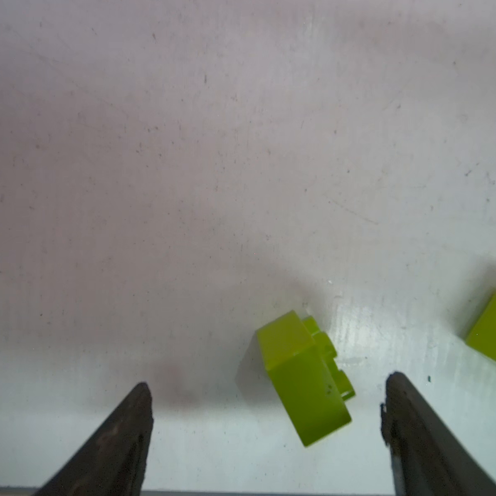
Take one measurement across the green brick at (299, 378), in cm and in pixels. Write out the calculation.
True size ~ 2.2 cm
Endpoints: (276, 390), (334, 361)
Apparent size = sqrt((334 - 276)**2 + (390 - 361)**2) = 65 px
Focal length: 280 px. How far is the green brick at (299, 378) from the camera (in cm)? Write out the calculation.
Distance = focal length * true size / apparent size = 280 * 2.2 / 65 = 9.5 cm
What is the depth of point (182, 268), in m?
0.118
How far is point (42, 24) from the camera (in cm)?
10.7
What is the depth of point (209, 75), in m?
0.111
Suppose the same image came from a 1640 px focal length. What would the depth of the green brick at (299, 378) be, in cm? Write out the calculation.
Distance = focal length * true size / apparent size = 1640 * 2.2 / 65 = 55.5 cm
